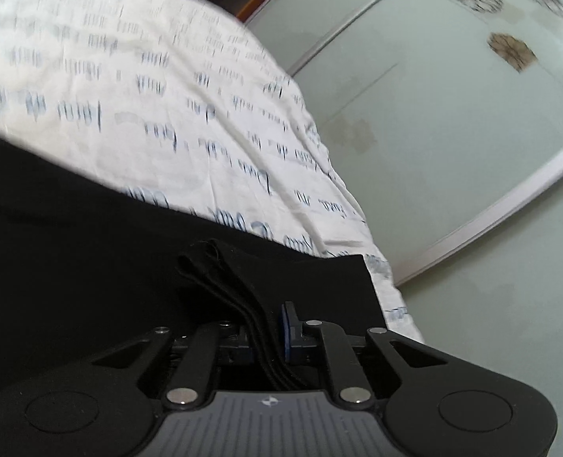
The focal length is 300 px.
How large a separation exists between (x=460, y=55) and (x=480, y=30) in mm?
114

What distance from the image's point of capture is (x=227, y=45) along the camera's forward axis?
0.421 m

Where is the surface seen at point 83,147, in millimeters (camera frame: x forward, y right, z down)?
(150, -123, -52)

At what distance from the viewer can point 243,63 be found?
1.336 ft

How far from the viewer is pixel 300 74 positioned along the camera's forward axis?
901mm

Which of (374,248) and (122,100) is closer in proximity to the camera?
(122,100)

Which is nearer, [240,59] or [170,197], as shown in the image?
[170,197]

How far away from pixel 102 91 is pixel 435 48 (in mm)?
749

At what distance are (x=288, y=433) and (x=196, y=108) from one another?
0.885ft

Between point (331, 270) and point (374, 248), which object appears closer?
point (331, 270)

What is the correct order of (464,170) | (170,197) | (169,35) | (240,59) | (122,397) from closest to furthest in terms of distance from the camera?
(122,397) < (170,197) < (169,35) < (240,59) < (464,170)

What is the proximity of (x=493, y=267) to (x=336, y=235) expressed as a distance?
402 millimetres

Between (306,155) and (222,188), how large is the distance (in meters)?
0.158

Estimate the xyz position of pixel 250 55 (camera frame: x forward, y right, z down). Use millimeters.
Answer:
(452, -51, -302)

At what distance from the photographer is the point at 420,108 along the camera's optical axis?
1.947 feet

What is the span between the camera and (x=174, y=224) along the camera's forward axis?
0.159 metres

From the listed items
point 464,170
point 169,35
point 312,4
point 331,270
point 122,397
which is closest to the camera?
point 122,397

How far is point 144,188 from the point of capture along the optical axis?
0.170m

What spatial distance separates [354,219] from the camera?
34.4cm

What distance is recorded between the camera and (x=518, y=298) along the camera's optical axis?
1.364ft

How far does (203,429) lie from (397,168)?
65.7cm

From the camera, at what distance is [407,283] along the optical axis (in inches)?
22.84

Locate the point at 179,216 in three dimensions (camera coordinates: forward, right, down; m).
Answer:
(0.165, -0.059, -0.007)
